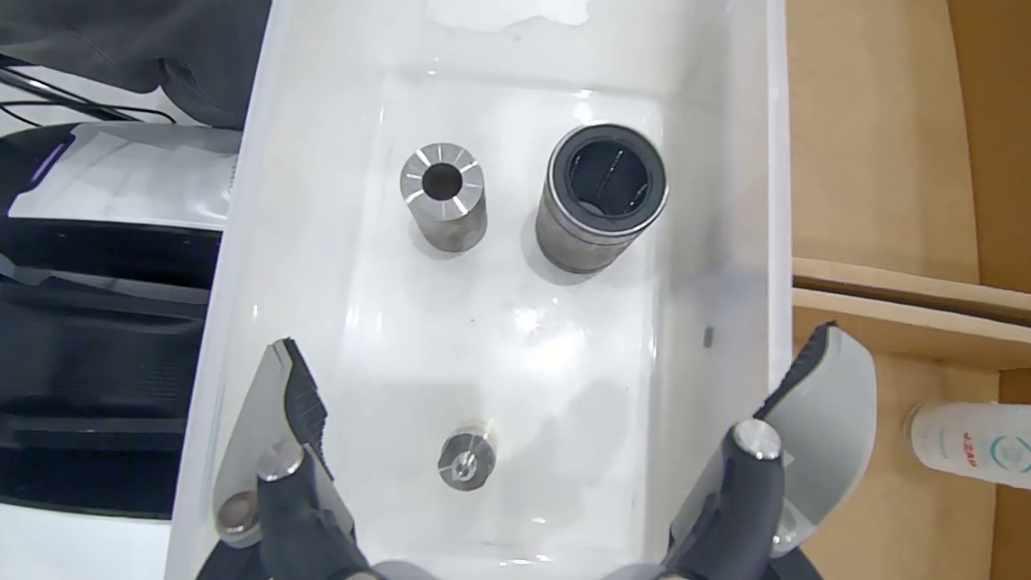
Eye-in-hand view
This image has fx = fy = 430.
The real-world width of the small steel stub is close to 24mm.
The slotted steel collet sits 192mm from the camera.
